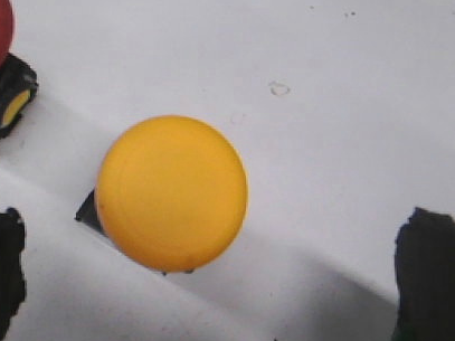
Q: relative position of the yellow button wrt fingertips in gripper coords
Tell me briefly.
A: Estimate: 0.010m left, 0.009m up and 0.025m forward.
